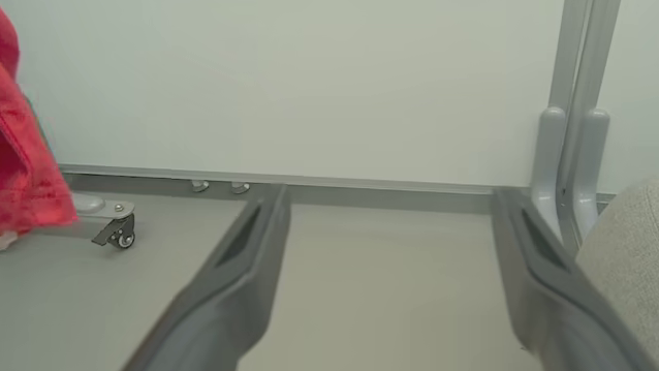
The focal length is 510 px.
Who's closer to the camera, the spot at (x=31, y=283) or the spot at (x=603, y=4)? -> the spot at (x=603, y=4)
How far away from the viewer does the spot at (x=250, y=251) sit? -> 0.093 meters
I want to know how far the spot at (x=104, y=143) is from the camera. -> 1.007 meters
